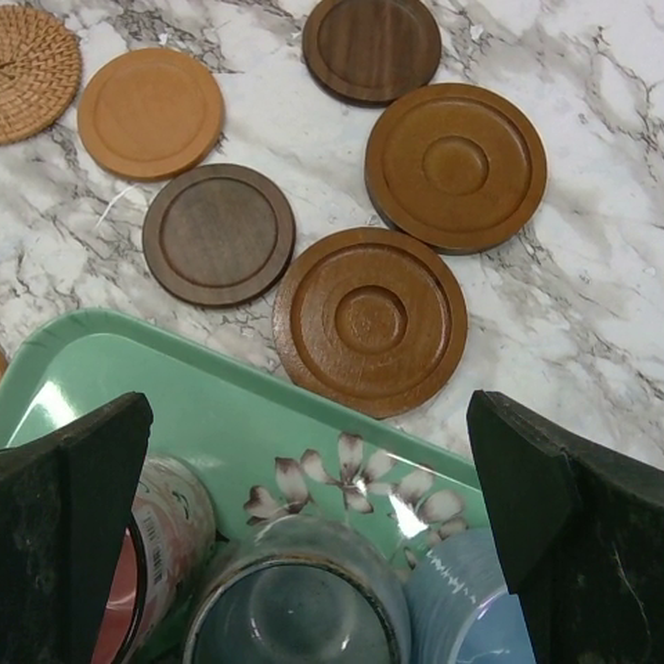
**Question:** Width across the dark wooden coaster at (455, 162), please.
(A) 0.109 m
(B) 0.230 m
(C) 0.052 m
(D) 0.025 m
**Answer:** A

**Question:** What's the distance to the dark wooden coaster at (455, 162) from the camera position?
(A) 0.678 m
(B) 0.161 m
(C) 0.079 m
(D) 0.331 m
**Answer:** D

